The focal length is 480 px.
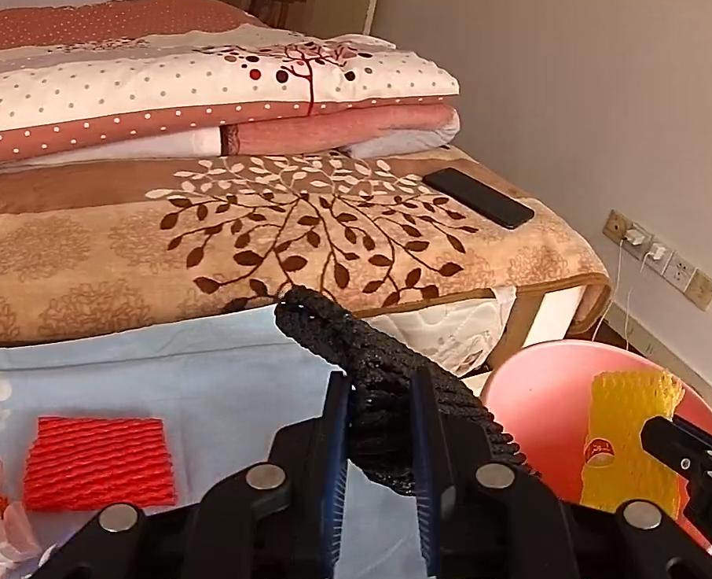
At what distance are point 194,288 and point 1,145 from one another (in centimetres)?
32.4

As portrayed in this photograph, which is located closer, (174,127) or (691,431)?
(691,431)

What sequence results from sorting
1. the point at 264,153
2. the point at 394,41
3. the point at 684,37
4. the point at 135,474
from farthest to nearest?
the point at 394,41
the point at 684,37
the point at 264,153
the point at 135,474

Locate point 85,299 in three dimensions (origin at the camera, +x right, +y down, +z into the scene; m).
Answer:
(-0.233, 0.011, 0.370)

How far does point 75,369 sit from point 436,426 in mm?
296

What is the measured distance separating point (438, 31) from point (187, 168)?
1.823m

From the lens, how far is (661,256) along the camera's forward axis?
1198 millimetres

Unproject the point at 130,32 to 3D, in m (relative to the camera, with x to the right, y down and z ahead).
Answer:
(-0.615, -0.672, 1.060)

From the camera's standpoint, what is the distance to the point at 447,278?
517 millimetres

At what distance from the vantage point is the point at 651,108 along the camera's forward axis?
45.39 inches

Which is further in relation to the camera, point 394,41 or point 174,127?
point 394,41

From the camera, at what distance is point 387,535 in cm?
25.5

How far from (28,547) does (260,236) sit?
0.355 m

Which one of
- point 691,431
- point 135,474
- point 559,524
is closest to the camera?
point 559,524

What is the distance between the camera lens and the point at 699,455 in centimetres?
15.7

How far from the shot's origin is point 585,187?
142.4 cm

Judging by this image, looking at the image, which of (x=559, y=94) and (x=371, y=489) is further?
(x=559, y=94)

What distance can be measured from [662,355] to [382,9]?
2.178 m

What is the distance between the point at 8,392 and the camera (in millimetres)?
264

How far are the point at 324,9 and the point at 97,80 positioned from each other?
2796 millimetres

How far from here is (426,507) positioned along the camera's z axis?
79mm

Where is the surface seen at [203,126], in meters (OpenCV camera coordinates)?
(-0.195, -0.203, 0.565)

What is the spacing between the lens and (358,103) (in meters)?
0.624
